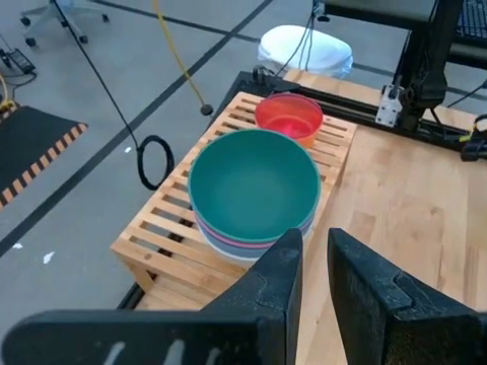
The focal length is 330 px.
Question: On which side, left or right, of the fingers is the teal bowl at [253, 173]?
Answer: left

Question: remaining gripper advance to the teal bowl?
Answer: 31.5 cm

